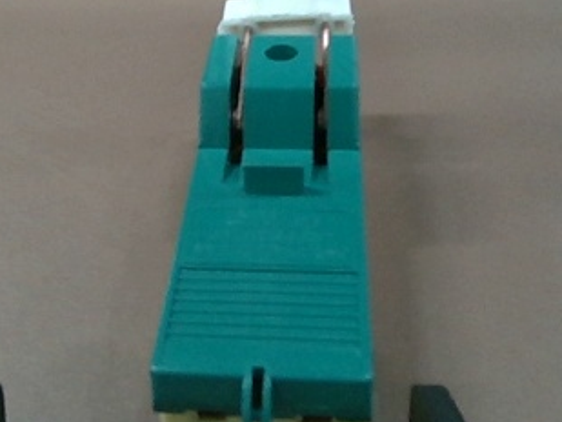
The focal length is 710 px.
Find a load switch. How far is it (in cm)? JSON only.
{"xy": [275, 246], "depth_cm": 15.8}
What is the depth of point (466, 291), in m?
0.183
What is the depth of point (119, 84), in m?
0.271
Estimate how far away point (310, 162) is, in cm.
17.4
